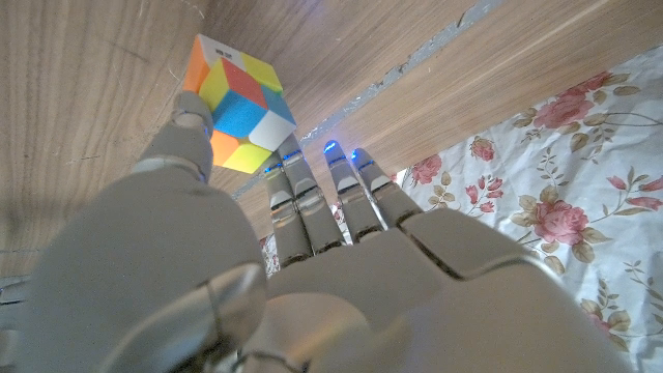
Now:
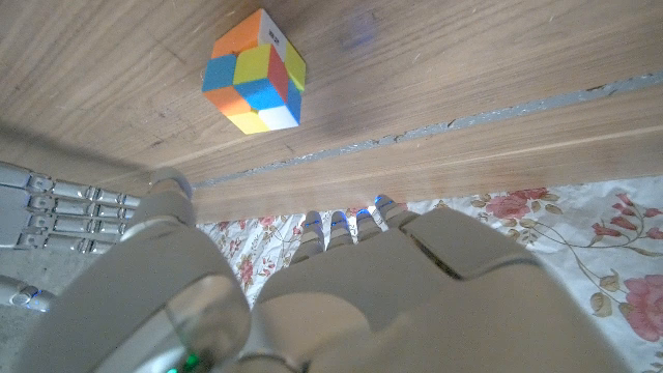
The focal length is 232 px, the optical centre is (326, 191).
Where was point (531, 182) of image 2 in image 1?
[586, 69]
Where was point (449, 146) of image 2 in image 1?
[466, 56]
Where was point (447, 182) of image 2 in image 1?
[477, 110]
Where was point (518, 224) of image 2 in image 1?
[582, 125]
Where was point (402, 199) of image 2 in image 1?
[431, 151]
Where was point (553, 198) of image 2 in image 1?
[621, 78]
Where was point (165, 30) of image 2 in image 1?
[113, 26]
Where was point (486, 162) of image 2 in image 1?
[519, 61]
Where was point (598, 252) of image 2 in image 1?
out of view
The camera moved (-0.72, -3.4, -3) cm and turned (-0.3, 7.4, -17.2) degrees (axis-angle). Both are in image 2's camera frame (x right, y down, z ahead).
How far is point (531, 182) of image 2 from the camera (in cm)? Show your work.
Same point in image 1: (586, 69)
Lens distortion: small, but non-square pixels can throw off triangulation
Depth ≈ 38.4 cm
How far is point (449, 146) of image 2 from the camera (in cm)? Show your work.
Same point in image 1: (466, 56)
Lens distortion: small, but non-square pixels can throw off triangulation
Depth ≈ 29.0 cm
